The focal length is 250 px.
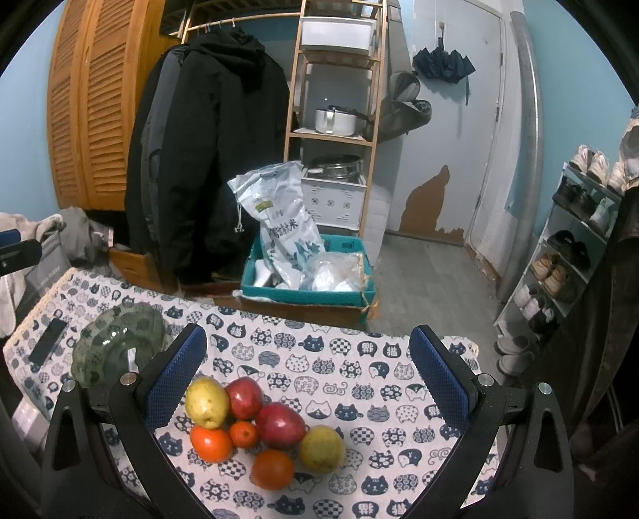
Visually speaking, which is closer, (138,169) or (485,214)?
(138,169)

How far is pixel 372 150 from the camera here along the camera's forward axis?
2.418 feet

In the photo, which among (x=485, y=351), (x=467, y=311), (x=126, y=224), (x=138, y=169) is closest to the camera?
(x=138, y=169)

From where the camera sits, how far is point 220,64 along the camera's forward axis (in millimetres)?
528

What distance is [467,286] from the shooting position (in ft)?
4.170

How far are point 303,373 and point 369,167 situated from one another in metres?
0.657

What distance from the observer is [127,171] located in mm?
678

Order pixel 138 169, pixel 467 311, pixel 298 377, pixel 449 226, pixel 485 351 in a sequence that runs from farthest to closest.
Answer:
pixel 449 226 → pixel 467 311 → pixel 485 351 → pixel 138 169 → pixel 298 377

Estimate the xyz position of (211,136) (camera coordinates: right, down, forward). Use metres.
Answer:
(-0.269, -0.335, 0.583)

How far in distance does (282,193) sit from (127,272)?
858 mm

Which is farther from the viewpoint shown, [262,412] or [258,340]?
[258,340]

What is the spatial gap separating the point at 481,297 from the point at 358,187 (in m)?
1.057

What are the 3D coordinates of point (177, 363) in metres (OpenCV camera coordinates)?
(-0.050, 0.040, 0.077)

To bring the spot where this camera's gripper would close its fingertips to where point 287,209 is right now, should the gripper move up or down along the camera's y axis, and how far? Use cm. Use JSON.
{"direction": "up", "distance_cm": 17.9}

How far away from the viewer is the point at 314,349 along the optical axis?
0.446 meters

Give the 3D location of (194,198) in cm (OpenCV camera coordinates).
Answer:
(-32.7, -17.0, 63.6)

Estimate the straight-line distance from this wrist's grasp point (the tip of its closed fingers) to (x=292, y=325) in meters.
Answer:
0.361

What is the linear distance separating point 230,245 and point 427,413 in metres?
0.697

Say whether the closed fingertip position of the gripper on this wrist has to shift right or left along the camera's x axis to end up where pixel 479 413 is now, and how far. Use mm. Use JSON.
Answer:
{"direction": "right", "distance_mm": 49}

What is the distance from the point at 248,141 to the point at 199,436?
0.712 meters

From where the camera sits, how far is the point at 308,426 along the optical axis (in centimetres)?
32.5

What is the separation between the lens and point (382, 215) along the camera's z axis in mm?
1165

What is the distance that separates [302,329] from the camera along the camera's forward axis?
472 millimetres

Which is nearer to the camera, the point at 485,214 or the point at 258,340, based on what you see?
the point at 258,340

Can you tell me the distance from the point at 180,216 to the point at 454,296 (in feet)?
4.413

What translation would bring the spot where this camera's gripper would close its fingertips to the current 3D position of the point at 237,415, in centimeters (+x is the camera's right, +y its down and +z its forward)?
(-10.3, 18.8, 16.0)

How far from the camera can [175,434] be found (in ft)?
0.850
